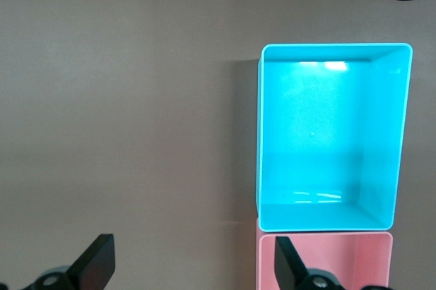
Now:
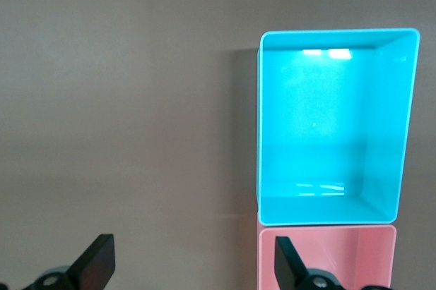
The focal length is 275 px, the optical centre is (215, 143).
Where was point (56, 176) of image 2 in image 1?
[59, 182]
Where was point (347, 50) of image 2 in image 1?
[343, 62]
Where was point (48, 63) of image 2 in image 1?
[54, 71]
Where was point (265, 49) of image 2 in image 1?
[266, 61]
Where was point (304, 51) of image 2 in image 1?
[302, 63]
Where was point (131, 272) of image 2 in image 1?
[131, 278]
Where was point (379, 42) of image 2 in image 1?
[374, 56]
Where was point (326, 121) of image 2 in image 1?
[324, 130]
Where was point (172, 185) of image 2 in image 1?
[173, 191]
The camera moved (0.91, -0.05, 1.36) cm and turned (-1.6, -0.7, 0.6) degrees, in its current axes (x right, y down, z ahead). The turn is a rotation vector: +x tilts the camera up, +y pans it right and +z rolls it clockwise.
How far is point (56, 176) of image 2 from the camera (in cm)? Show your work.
Match in image 1: (59, 182)
Lens distortion: small
Corrected for the turn = (59, 182) rotated by (1.6, 0.7, -0.6) degrees = (64, 176)
Parallax in x = 64 - 56 = 8 px, too small to triangulate
Estimated depth ≈ 56.7 cm
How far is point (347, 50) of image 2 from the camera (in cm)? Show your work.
Match in image 1: (343, 62)
Lens distortion: small
Corrected for the turn = (343, 62) rotated by (1.6, 0.7, -0.6) degrees = (347, 52)
Parallax in y = 52 - 50 = 2 px, too small to triangulate
Estimated depth ≈ 51.0 cm
